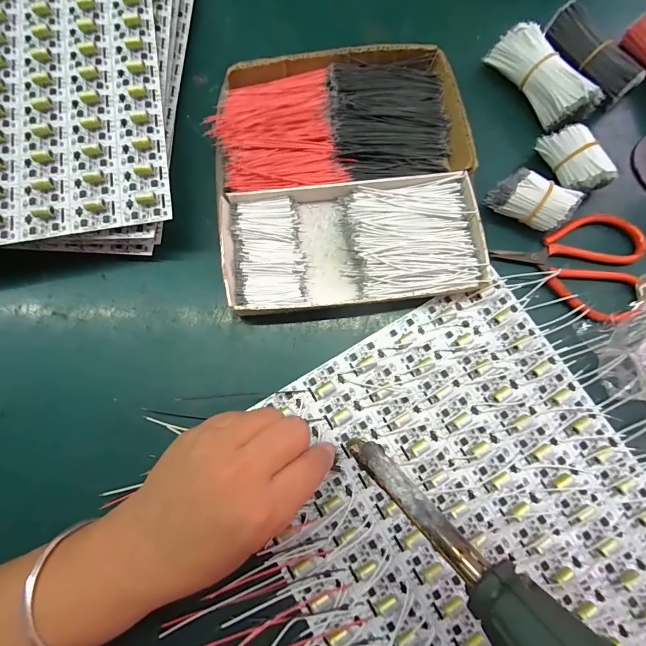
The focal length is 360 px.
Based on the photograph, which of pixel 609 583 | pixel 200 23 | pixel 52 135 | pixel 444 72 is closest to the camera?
pixel 609 583

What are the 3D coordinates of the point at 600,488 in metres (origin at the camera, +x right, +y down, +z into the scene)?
(0.188, 0.112, 0.243)

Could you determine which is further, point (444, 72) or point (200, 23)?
point (200, 23)

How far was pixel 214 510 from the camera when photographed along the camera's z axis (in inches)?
6.74

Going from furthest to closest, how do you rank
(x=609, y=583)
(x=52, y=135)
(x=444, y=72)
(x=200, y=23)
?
(x=200, y=23) > (x=444, y=72) > (x=52, y=135) > (x=609, y=583)

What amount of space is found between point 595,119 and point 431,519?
0.357 m

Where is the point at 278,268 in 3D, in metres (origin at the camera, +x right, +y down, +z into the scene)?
(-0.033, -0.041, 0.267)

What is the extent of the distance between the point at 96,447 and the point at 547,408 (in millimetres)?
317

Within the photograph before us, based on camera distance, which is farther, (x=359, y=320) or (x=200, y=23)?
(x=200, y=23)

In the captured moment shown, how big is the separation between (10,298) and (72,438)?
12.2 cm

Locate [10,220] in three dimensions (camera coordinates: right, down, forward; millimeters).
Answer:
(-215, -70, 247)

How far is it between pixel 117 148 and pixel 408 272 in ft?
0.750

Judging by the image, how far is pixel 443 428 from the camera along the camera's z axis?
0.832 feet

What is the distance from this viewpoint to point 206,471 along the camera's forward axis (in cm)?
17.8

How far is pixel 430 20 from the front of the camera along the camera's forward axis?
1.082ft

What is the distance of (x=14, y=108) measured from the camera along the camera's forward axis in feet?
0.864

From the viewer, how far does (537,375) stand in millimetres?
256

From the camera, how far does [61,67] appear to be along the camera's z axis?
27.1 cm

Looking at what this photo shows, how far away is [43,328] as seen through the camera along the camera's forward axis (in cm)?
27.1

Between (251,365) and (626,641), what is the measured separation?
0.965 ft

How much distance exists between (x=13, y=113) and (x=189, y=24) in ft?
0.545

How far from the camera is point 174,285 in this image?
0.280 m

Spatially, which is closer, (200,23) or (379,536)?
(379,536)
